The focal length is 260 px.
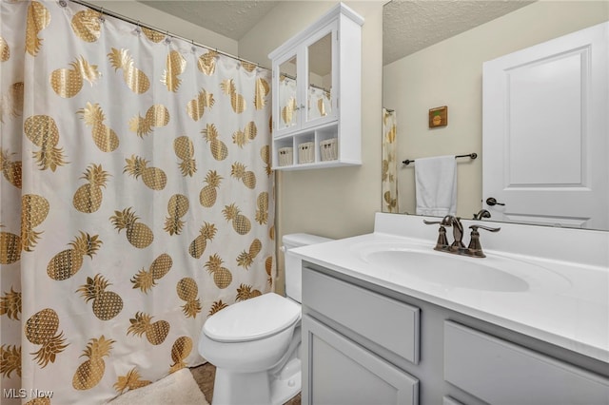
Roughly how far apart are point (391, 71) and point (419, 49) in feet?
0.45

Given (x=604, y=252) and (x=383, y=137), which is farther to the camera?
(x=383, y=137)

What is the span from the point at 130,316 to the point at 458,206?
5.41 ft

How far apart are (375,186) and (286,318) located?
75cm

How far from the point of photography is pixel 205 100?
158 cm

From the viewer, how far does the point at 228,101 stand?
1.66m

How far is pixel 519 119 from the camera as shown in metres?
0.85

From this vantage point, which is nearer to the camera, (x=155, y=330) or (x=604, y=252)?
(x=604, y=252)

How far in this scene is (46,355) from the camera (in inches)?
46.0

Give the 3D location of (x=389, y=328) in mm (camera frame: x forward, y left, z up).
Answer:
(642, -210, -311)

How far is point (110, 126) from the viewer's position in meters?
1.32

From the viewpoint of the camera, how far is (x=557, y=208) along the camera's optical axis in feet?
2.58

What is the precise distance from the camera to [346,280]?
2.52ft

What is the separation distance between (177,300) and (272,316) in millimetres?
662

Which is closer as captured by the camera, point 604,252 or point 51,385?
point 604,252

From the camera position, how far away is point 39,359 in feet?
3.79

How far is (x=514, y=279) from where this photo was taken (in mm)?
700

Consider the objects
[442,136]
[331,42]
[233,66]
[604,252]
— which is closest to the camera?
[604,252]

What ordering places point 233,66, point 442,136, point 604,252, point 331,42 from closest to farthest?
point 604,252, point 442,136, point 331,42, point 233,66

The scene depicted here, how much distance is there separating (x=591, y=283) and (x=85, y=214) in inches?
72.7

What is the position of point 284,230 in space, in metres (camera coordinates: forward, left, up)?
(1.88, 0.15, -0.20)

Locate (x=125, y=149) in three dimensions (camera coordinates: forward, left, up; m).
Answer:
(1.35, 0.93, 0.27)

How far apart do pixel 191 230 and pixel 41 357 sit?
824 mm
